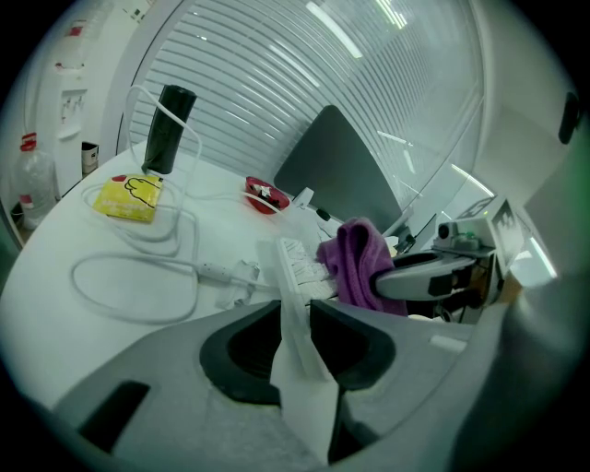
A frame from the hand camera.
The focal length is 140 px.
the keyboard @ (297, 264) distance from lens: 13.2 centimeters
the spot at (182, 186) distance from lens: 16.2 centimeters
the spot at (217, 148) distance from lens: 26.6 centimeters
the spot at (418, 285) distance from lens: 9.4 centimeters
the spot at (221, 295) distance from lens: 10.5 centimeters
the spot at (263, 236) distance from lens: 20.0 centimeters
